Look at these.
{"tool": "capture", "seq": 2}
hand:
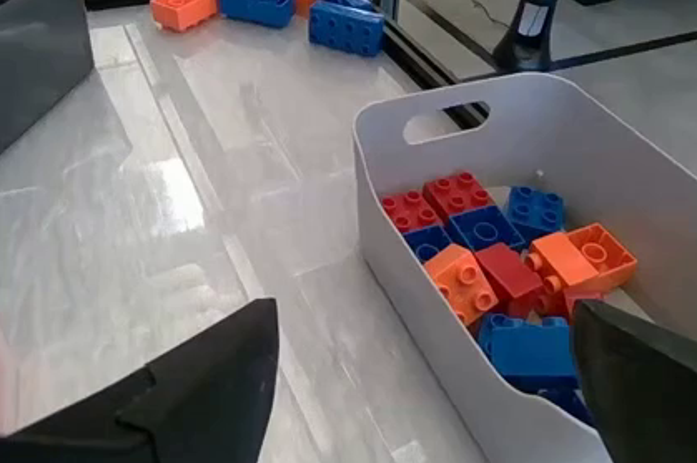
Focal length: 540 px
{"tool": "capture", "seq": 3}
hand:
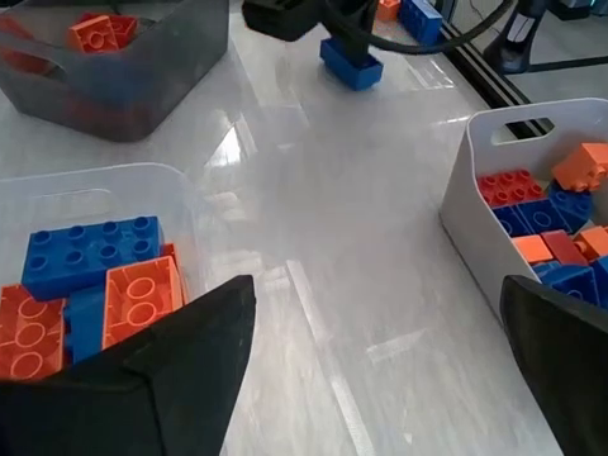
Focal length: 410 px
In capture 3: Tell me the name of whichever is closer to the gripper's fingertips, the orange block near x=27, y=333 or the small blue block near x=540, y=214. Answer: the orange block
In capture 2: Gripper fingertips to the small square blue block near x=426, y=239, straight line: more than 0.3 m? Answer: no
